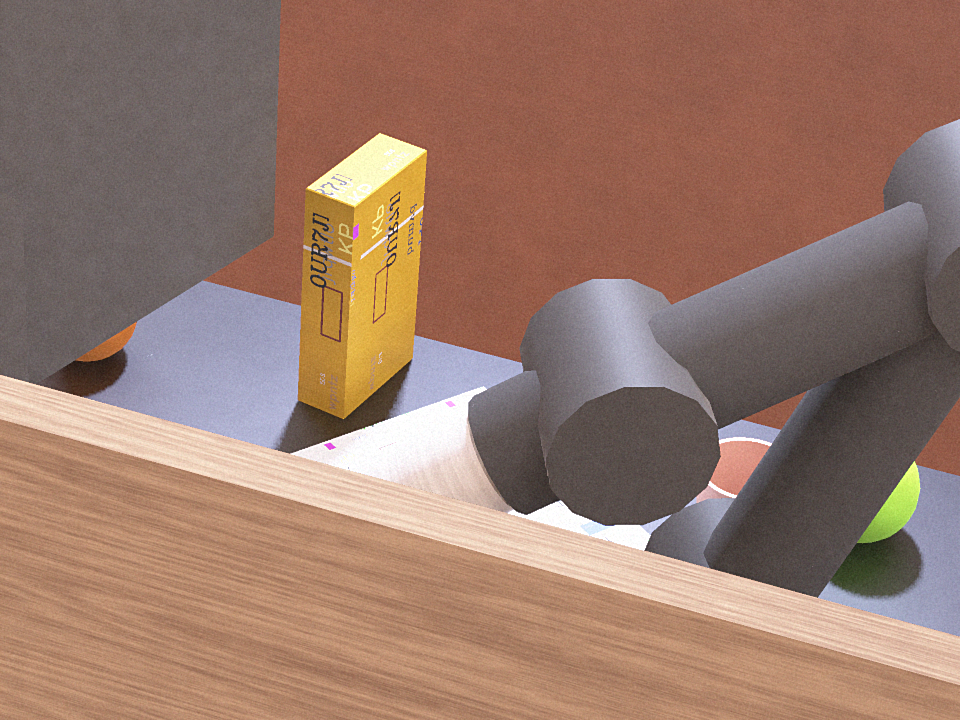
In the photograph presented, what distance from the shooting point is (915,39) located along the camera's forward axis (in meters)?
2.024

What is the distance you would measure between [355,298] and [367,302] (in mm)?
20

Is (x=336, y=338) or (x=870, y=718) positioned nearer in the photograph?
(x=870, y=718)

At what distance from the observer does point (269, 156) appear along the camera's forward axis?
67.22 inches

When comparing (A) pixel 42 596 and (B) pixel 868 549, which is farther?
(B) pixel 868 549

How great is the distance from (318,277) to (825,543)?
46.3 cm

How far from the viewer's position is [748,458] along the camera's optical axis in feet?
5.467

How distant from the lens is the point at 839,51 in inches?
80.74

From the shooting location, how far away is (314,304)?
1.757m

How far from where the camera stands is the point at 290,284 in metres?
2.355

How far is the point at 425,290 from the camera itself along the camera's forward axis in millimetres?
2308

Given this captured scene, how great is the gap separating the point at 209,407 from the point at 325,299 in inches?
4.70

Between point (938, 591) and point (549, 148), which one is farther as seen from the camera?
point (549, 148)

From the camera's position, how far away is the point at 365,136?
7.358 feet

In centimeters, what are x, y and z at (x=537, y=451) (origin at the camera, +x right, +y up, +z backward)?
(2.9, -4.7, -133.5)

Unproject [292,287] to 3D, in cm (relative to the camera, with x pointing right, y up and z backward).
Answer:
(-16.9, 6.5, -235.6)

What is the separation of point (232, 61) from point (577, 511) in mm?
447
